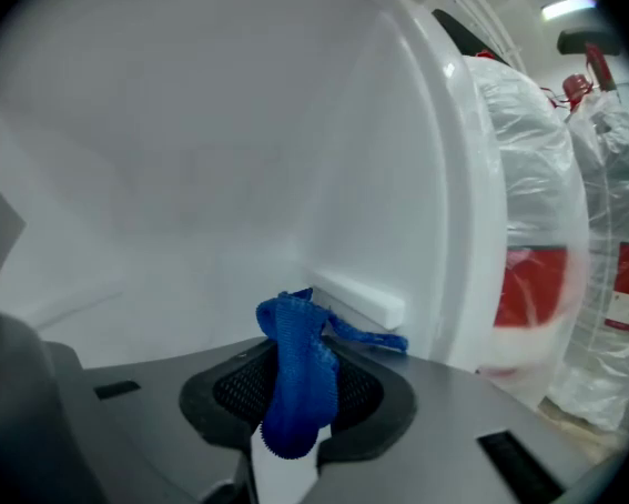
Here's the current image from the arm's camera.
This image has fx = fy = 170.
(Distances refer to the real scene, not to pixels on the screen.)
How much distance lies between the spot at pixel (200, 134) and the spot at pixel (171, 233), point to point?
4.3 inches
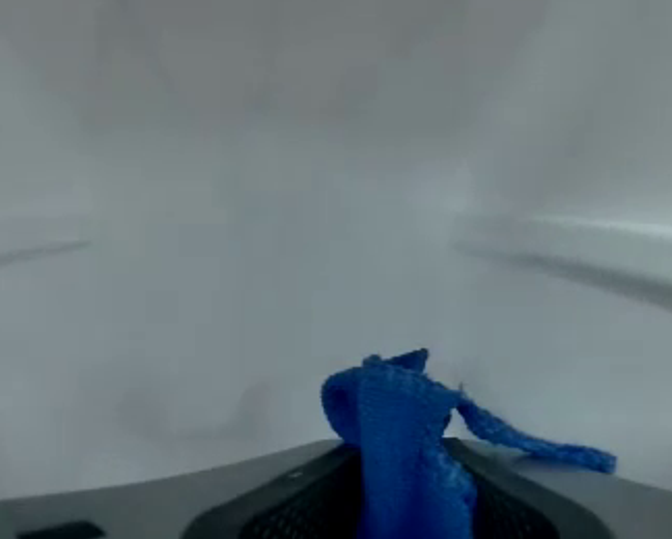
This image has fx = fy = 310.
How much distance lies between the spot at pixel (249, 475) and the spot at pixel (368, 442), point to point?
1.3 inches
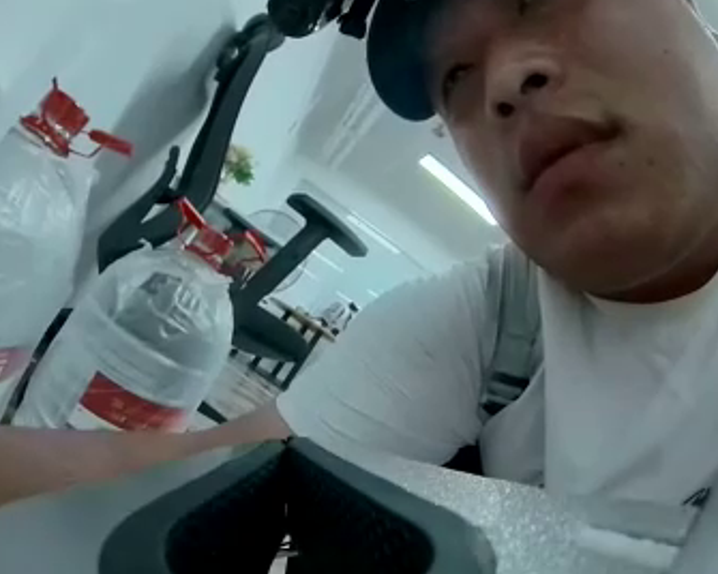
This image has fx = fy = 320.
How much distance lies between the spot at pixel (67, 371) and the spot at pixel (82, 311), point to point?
3.6 inches
